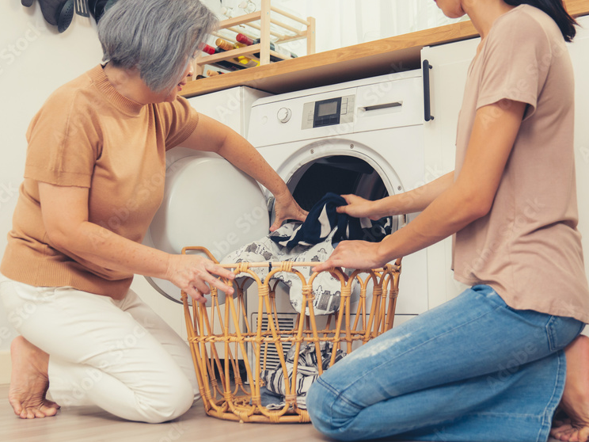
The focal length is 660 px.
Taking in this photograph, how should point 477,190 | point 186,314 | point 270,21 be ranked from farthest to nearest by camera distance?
point 270,21
point 186,314
point 477,190

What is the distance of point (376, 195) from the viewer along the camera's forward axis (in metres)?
1.84

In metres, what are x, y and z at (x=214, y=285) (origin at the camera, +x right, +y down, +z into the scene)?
(-0.15, 0.12, 1.23)

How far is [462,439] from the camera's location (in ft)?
3.69

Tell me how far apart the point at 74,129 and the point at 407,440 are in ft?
2.84

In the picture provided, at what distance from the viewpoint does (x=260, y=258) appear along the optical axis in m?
1.42

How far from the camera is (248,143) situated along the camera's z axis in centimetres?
168

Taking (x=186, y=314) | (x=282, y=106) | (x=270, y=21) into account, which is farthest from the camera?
(x=270, y=21)

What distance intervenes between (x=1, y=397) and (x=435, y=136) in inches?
52.3

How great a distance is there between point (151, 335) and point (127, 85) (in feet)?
1.80

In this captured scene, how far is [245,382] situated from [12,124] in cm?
117

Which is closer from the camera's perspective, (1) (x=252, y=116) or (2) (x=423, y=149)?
(2) (x=423, y=149)

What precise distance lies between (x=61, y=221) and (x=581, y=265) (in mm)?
963

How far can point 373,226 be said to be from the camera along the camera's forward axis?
5.00ft

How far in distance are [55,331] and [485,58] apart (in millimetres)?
1003

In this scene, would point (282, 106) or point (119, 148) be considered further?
point (282, 106)

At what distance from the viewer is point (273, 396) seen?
1.39 meters

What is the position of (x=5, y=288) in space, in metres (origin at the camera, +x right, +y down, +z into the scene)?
(-0.63, 0.15, 1.45)

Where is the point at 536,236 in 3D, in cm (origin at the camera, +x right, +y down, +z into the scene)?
(39, 2, 106)

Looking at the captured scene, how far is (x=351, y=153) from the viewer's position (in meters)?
1.73

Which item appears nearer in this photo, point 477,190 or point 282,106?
point 477,190

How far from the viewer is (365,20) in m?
2.55

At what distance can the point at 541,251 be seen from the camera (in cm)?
104
